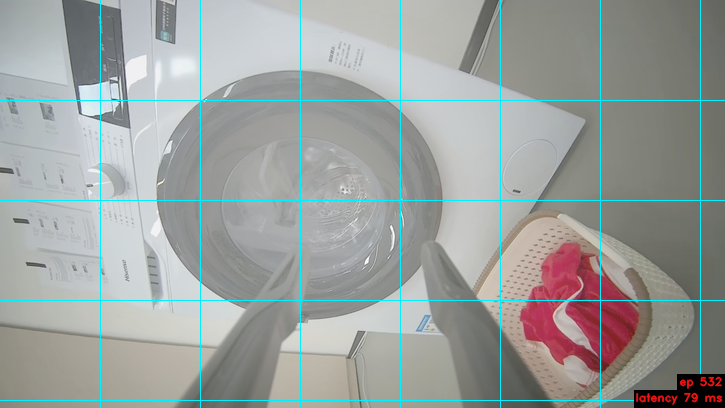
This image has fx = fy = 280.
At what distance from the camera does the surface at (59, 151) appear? 435 mm.
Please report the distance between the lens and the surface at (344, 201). 548 mm.
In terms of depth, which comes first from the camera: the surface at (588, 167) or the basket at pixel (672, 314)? The basket at pixel (672, 314).
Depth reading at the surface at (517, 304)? 542 mm.
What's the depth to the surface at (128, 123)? 404 mm.
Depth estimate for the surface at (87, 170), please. 430 mm.
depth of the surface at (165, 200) 447 mm.
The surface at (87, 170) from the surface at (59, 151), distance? 66 mm.
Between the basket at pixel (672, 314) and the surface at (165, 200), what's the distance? 675 mm.
